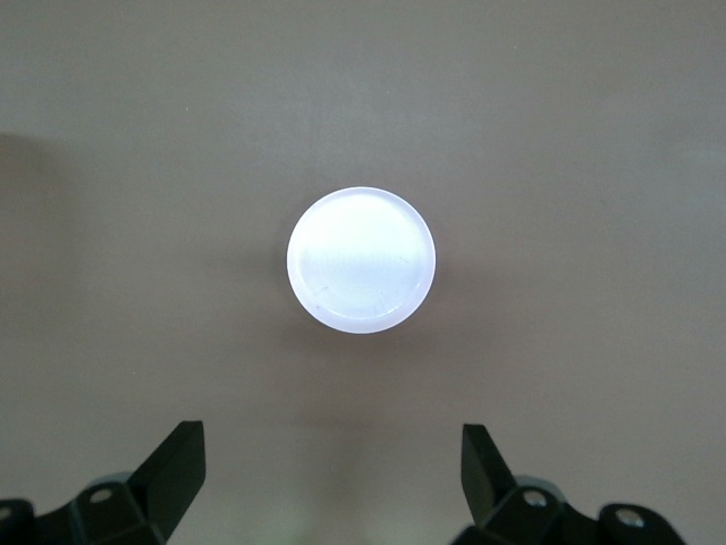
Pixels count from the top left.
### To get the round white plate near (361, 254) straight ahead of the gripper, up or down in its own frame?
up

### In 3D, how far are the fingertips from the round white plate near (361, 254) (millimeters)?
about 405 mm

